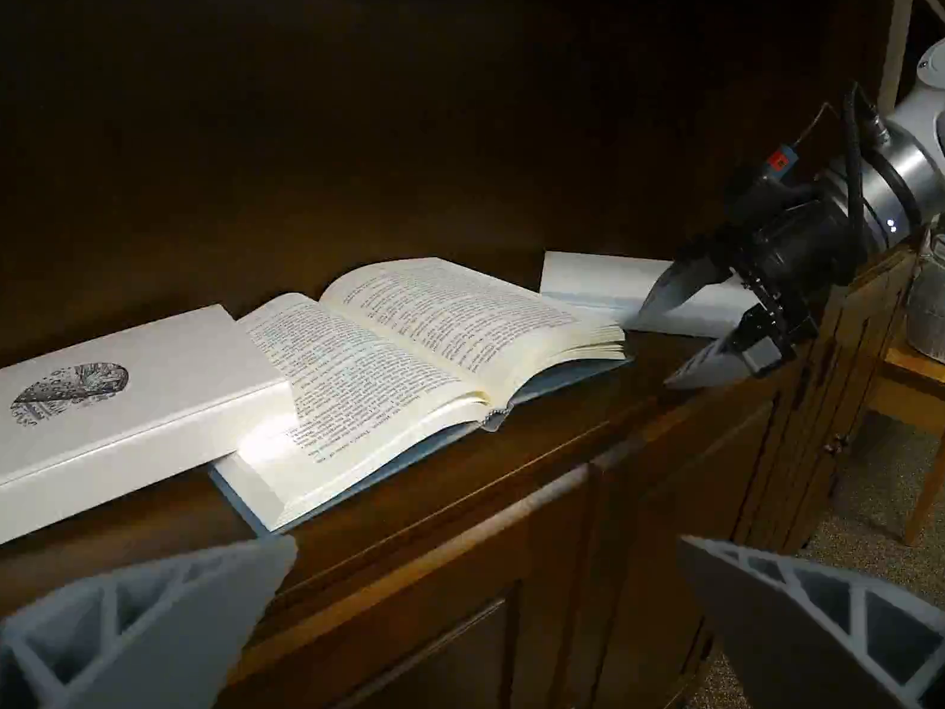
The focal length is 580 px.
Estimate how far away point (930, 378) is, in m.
1.210
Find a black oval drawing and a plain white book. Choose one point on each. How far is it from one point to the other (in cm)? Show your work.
Black oval drawing: pixel (83, 384), depth ≈ 34.2 cm
Plain white book: pixel (25, 445), depth ≈ 28.5 cm
Offset across the image ≈ 3.4 cm
Depth offset = 34.2 - 28.5 = 5.7 cm
Total distance = sqrt(offset across the image^2 + depth offset^2) = sqrt(3.4^2 + 5.7^2) = 6.6 cm
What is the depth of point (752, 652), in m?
0.085
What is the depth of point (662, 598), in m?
0.615
